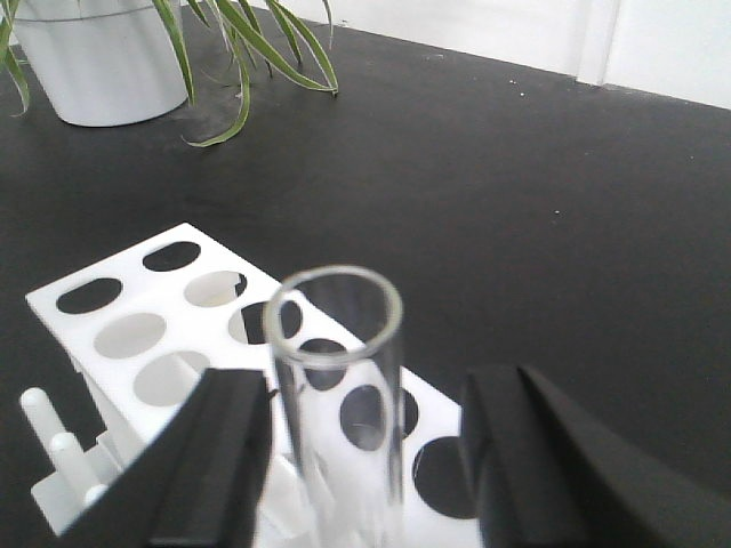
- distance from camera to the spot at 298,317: 5 inches
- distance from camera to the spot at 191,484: 3 inches
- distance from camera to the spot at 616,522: 3 inches
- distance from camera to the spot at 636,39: 23 inches
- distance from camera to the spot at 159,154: 21 inches
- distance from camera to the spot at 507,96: 24 inches
